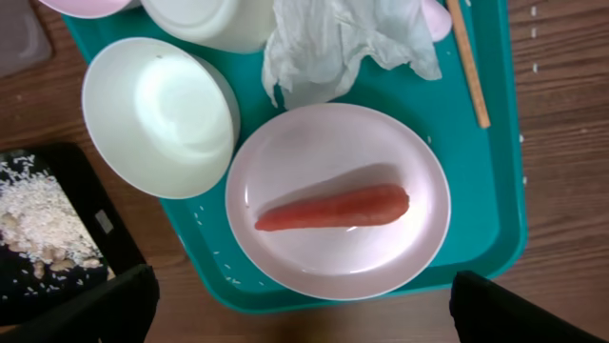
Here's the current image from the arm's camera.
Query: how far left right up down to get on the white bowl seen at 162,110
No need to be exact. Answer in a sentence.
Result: The gripper is lined up with the white bowl seen at 162,110 once it moves 0.12 m left and 0.00 m up.
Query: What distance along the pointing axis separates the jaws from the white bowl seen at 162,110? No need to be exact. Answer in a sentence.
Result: To be level with the white bowl seen at 162,110, the gripper must still advance 0.19 m.
